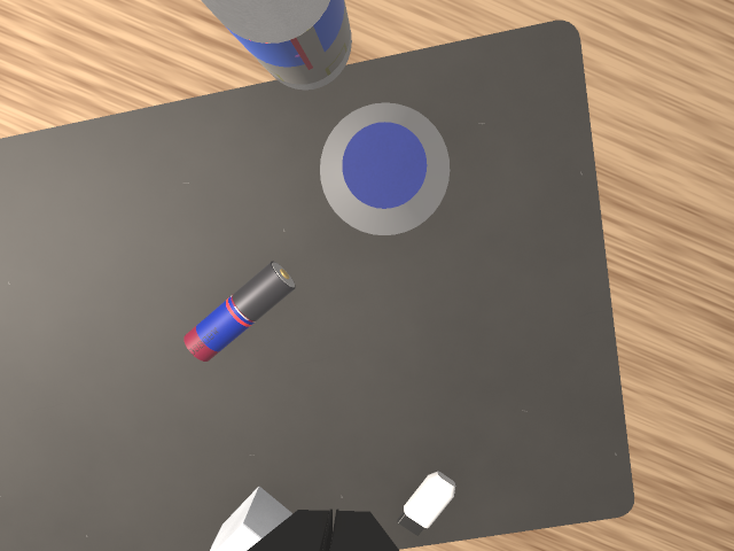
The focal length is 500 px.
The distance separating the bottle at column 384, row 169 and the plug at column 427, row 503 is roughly 0.227 meters.
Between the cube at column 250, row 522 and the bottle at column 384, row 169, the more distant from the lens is the cube.
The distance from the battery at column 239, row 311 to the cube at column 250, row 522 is 0.124 meters.
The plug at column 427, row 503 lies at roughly 0.311 meters from the camera.
